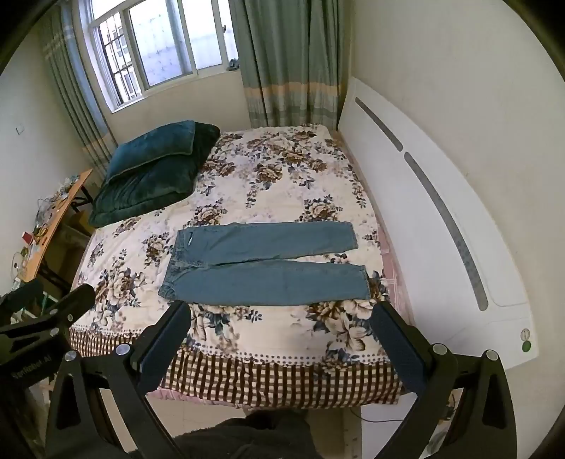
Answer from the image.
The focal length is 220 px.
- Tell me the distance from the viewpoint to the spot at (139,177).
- 1194 millimeters.
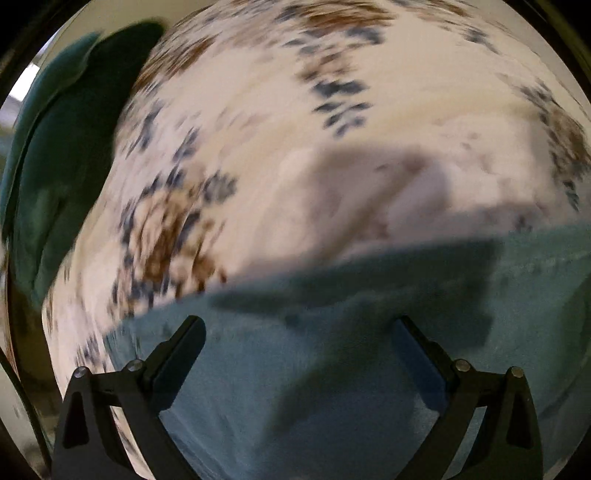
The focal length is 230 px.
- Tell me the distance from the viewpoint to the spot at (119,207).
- 269 millimeters.
